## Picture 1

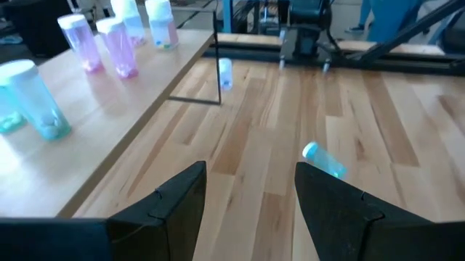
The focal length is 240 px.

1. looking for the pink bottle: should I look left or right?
left
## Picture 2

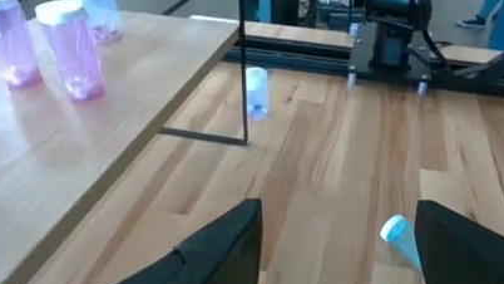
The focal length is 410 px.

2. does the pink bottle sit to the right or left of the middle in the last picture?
left
